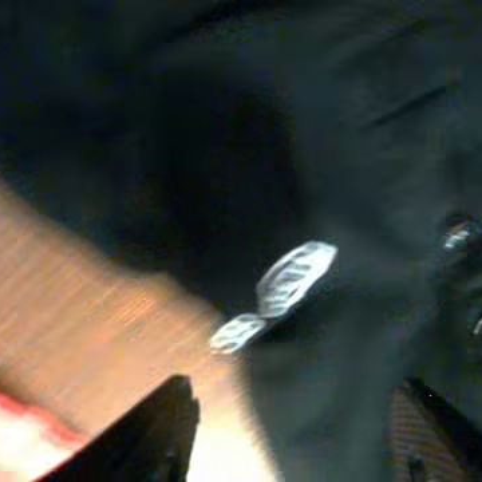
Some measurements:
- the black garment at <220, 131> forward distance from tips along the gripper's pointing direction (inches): 3
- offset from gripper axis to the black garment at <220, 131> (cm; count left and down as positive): +2, -4
